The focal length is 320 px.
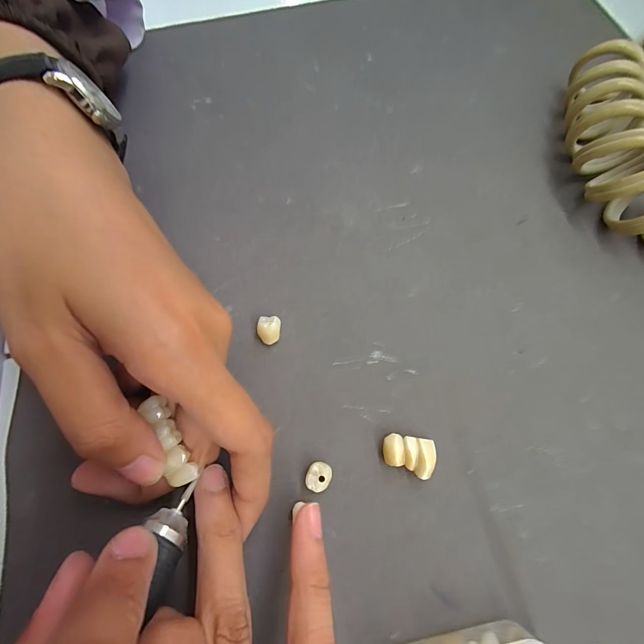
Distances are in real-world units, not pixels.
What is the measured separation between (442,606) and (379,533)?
3.1 cm

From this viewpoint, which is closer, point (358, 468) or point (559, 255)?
point (358, 468)

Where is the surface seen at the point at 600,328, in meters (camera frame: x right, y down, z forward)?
(0.124, 0.002, 0.151)

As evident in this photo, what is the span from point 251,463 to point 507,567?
0.103 meters

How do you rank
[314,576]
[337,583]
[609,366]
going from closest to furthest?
[314,576] < [337,583] < [609,366]

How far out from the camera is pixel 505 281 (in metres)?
0.160

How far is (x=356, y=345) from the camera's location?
0.492 ft

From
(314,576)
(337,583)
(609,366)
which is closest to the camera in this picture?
(314,576)

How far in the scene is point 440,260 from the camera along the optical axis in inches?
6.44

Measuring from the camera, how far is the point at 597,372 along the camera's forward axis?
145 millimetres

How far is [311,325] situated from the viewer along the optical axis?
15.4 centimetres

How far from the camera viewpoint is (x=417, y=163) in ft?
0.592

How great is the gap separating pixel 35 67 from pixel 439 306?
0.189m

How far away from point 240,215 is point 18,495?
15.5 centimetres

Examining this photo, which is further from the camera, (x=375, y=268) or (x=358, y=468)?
(x=375, y=268)

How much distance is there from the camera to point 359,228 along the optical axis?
16.8cm

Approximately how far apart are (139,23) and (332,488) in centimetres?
30.8

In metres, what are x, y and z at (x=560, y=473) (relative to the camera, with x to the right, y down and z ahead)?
(0.094, 0.059, 0.136)

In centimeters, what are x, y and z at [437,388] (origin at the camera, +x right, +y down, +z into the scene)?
(4.9, 2.8, 14.4)

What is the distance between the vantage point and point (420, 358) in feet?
0.482

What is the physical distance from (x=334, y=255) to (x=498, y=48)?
0.191 m

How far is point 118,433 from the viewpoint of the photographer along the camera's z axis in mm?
97

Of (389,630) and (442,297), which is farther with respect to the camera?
(442,297)
